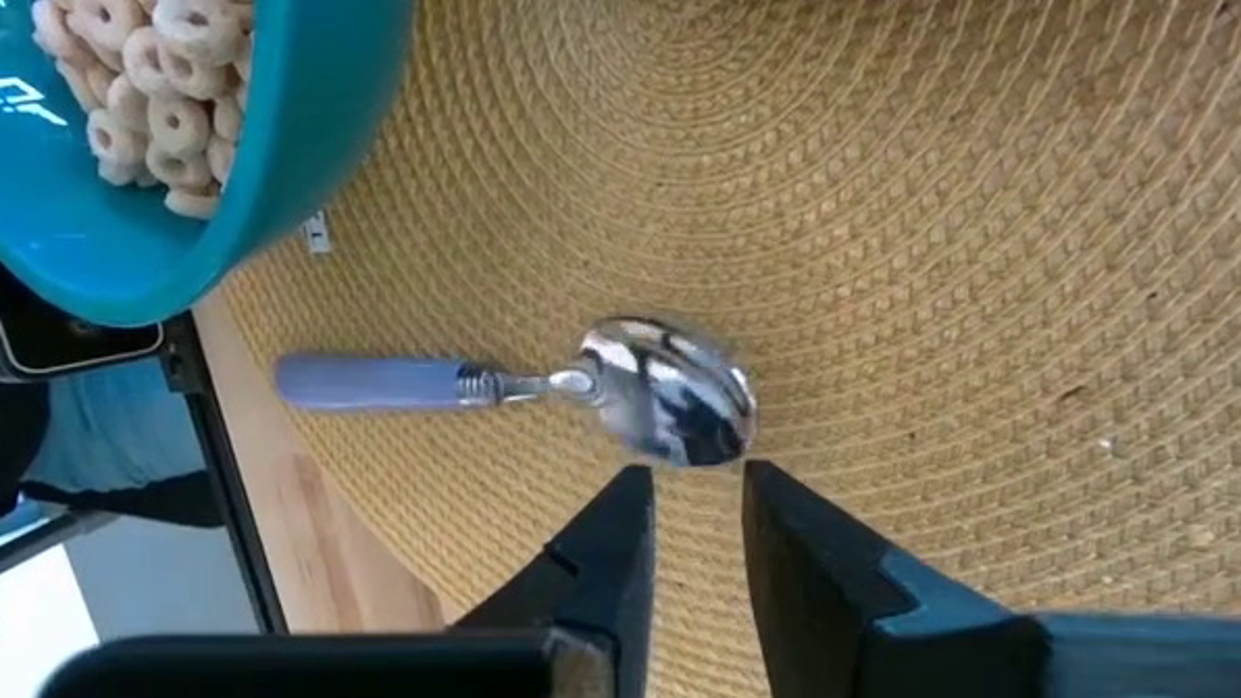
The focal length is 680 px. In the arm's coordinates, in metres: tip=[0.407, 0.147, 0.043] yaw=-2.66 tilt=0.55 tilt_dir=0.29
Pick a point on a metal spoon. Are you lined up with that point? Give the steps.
Metal spoon: pixel (665, 388)
Spot straight below the gripper: (786, 423)
Gap right in the picture ~ -0.025 m
Gap up in the picture ~ 0.006 m
Picture right, in the arm's axes = (cos(yaw), sin(yaw)) = (cos(-2.66), sin(-2.66)) = (-0.886, -0.463)
Picture up, in the arm's axes = (-sin(yaw), cos(yaw)) = (0.463, -0.886)
Move = gap right * picture right + gap up * picture up = -0.025 * (-0.886, -0.463) + 0.006 * (0.463, -0.886) = (0.025, 0.006) m
Goal = tip + move = (0.407, 0.147) + (0.025, 0.006) = (0.432, 0.153) m
Distance to move = sqrt(0.025**2 + 0.006**2) = 0.026 m
Lined up (within 0.02 m)? 0.026 >= 0.02, so no
